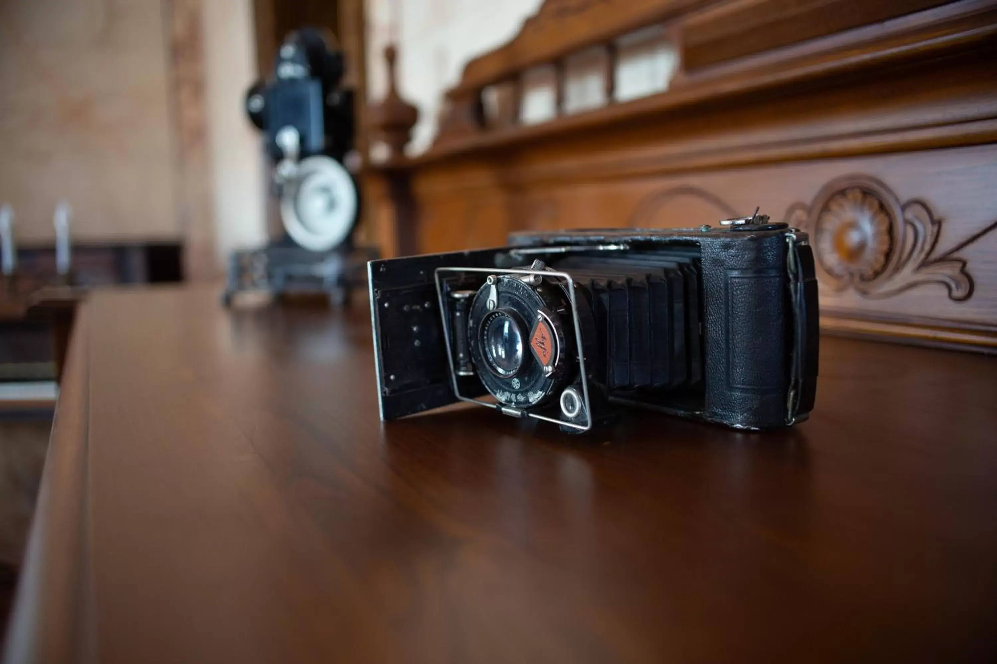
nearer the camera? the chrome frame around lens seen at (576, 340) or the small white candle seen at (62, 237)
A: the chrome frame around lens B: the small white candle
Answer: A: the chrome frame around lens
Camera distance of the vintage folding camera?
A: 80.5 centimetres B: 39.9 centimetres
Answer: B: 39.9 centimetres
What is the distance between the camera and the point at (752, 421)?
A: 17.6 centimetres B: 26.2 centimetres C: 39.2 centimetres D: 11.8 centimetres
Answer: C: 39.2 centimetres
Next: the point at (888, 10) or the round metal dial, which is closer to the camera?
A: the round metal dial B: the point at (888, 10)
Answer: A: the round metal dial
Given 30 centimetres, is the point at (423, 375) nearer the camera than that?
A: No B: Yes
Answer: A: No
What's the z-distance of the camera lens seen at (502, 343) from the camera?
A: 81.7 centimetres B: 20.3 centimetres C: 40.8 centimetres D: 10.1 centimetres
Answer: C: 40.8 centimetres
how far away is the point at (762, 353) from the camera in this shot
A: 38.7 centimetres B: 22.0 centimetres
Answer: A: 38.7 centimetres
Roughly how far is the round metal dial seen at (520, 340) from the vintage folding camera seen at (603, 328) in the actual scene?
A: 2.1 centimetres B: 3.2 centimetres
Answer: B: 3.2 centimetres
